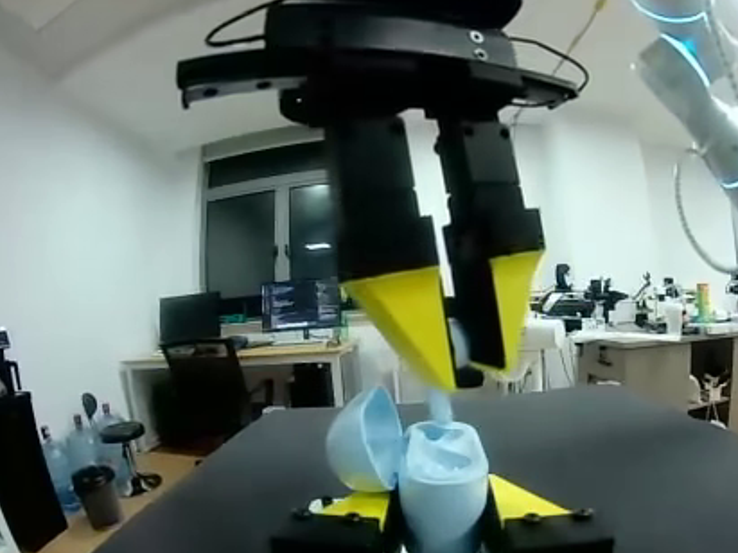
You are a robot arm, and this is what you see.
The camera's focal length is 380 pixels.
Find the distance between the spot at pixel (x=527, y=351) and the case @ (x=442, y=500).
118.2 cm

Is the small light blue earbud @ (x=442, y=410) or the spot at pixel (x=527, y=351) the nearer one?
The small light blue earbud @ (x=442, y=410)

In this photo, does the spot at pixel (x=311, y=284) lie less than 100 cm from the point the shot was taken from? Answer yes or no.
No

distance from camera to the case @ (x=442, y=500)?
8.7 cm

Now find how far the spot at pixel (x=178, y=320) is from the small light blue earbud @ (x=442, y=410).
286.6 cm

